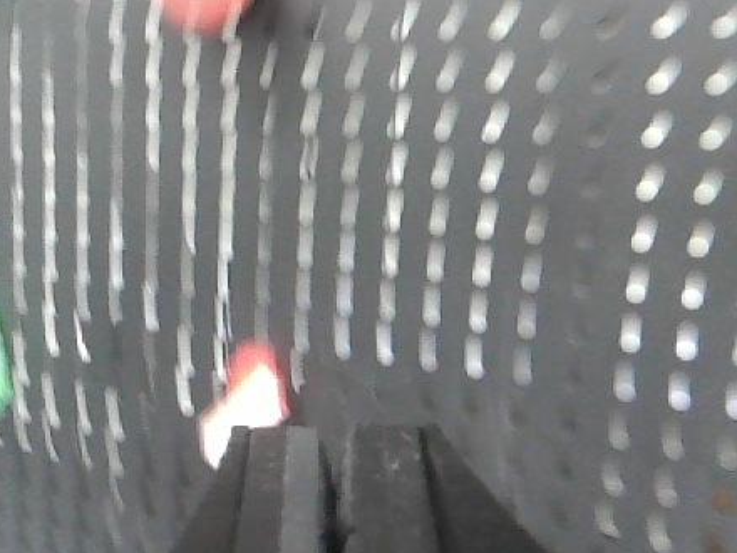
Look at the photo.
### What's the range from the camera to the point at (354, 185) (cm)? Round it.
29 centimetres.

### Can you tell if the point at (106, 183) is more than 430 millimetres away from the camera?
Nope.

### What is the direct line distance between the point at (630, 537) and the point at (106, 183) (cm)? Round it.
23 centimetres.

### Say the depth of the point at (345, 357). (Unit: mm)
297 millimetres.

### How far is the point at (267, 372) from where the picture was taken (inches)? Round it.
12 inches.

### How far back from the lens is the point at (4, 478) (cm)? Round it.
36 centimetres.

